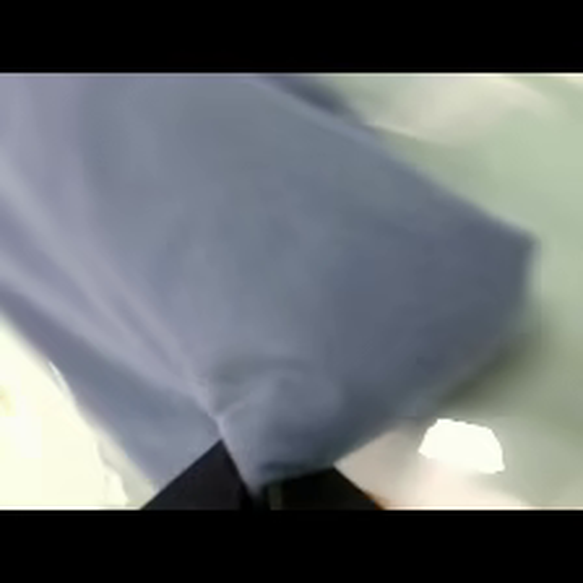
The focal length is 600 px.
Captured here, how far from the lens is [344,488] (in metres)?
0.142

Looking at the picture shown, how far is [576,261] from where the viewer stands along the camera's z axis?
114mm
